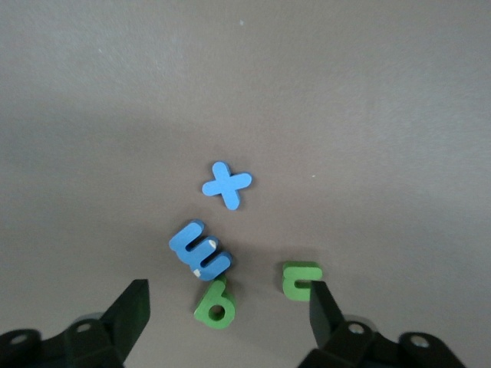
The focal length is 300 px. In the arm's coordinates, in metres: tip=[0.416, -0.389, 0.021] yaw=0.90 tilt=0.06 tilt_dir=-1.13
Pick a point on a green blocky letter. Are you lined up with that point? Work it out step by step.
Green blocky letter: at (215, 310)
Spot straight below the gripper: (233, 275)
Gap right in the image ≈ -0.013 m
Gap up in the image ≈ -0.024 m
Image right, in the arm's axes = (cos(yaw), sin(yaw)) = (cos(0.90), sin(0.90)) = (0.622, 0.783)
Image up, in the arm's axes = (-sin(yaw), cos(yaw)) = (-0.783, 0.622)
Move = gap right × image right + gap up × image up = -0.013 × (0.622, 0.783) + (-0.024) × (-0.783, 0.622) = (0.011, -0.025) m
New position = tip + move = (0.416, -0.389) + (0.011, -0.025) = (0.427, -0.414) m
Length of the move = √(0.011² + (-0.025)²) = 0.027 m
Lined up (within 0.02 m)? 0.027 ≥ 0.02, so no
